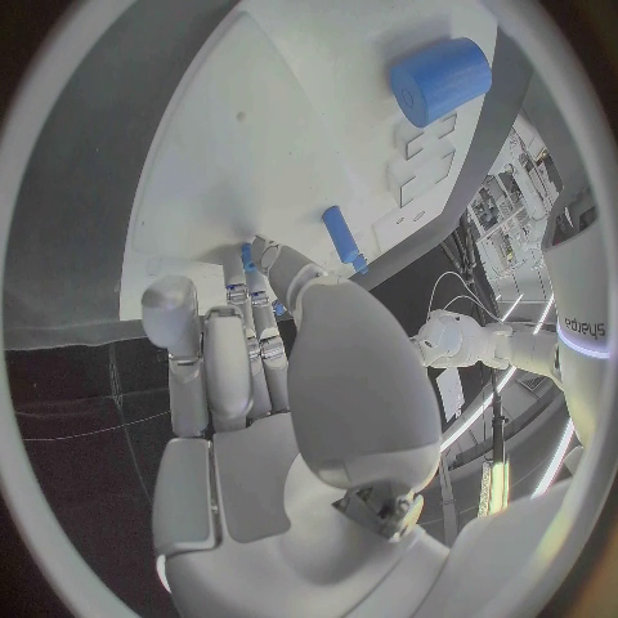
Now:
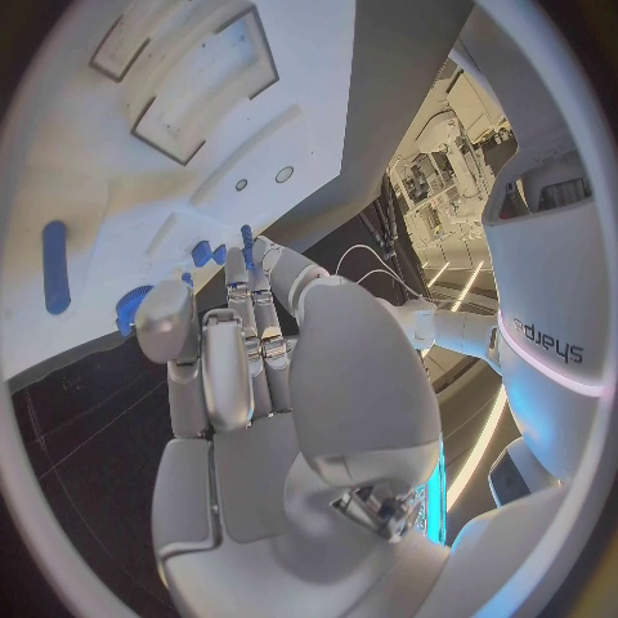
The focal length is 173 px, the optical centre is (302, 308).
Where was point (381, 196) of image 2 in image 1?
[460, 226]
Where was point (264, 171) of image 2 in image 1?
[411, 212]
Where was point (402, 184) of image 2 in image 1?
[471, 209]
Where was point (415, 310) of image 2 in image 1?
[494, 331]
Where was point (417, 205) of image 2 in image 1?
[488, 231]
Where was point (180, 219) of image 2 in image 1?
[362, 234]
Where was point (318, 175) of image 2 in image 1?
[430, 215]
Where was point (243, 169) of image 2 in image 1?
[404, 210]
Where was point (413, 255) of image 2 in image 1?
[487, 286]
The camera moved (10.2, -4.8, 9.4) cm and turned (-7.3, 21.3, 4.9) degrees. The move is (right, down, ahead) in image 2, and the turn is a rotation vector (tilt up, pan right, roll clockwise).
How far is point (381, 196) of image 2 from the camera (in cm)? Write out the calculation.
Match in image 1: (460, 226)
Lens distortion: too large to triangulate
Depth ~ 61.4 cm
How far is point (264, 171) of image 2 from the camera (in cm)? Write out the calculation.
Match in image 1: (411, 212)
Lens distortion: too large to triangulate
Depth ~ 14.6 cm
